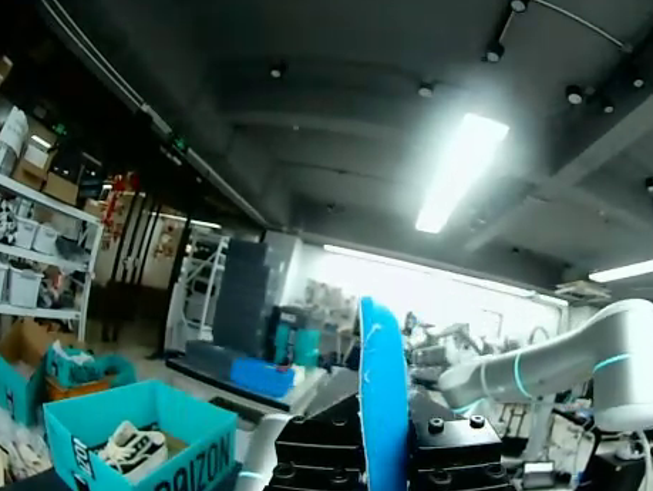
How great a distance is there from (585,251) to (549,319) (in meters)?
1.578

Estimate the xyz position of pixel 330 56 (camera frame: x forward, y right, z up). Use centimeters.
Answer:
(194.0, -4.2, 142.1)

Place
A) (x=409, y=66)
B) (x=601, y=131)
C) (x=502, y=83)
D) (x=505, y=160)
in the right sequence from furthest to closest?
(x=505, y=160)
(x=409, y=66)
(x=502, y=83)
(x=601, y=131)

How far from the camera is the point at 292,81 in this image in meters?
2.326

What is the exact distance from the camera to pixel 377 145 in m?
2.799

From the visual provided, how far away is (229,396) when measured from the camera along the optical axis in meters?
1.334

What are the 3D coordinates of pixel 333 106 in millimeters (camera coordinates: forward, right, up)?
(2489, 14, 1245)

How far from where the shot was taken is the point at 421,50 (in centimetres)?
162.7

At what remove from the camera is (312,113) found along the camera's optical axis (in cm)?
266.8

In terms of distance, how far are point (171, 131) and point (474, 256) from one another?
4297 millimetres

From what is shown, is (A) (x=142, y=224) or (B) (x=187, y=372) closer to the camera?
(B) (x=187, y=372)

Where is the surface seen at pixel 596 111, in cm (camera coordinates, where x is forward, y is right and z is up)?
(122.5, 166.8, 98.8)

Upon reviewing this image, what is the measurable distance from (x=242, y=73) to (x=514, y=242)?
3.792 metres

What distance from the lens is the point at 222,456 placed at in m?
0.570

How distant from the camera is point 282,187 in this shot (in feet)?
14.601

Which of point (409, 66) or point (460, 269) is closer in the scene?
point (409, 66)

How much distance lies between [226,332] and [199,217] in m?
3.175

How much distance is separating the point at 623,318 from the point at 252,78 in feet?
9.511

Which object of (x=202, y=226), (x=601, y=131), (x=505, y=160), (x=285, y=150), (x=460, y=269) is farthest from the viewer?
(x=202, y=226)

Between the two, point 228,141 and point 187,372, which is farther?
point 228,141

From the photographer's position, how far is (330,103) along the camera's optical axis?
96.84 inches

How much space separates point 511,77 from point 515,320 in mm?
3790

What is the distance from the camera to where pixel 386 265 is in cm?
454.3
